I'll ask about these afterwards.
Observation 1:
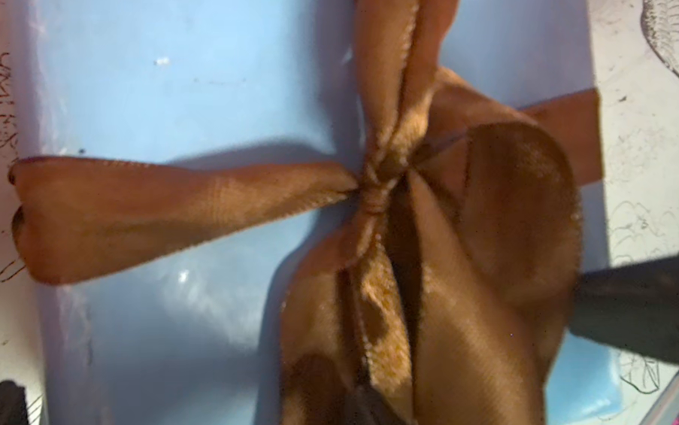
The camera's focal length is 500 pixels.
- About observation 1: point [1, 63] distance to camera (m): 0.129
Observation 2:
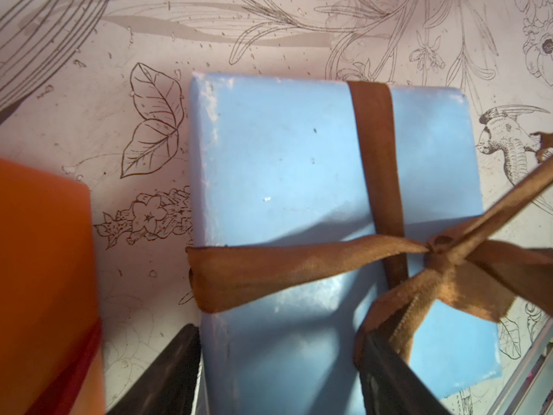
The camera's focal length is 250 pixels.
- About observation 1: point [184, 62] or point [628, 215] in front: point [184, 62]
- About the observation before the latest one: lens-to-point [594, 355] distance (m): 0.146
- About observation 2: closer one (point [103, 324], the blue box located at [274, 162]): blue box located at [274, 162]
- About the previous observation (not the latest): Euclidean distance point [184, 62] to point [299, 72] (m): 0.023
